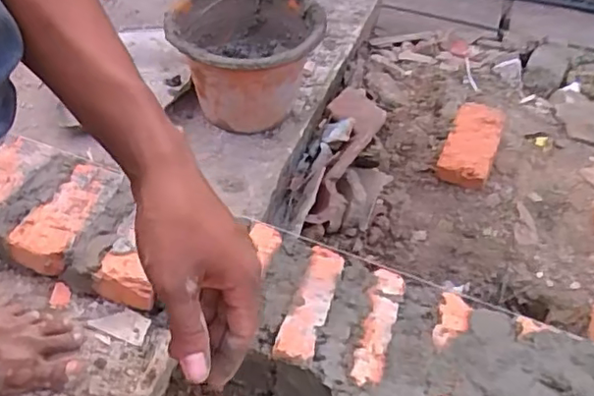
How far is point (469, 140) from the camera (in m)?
0.966
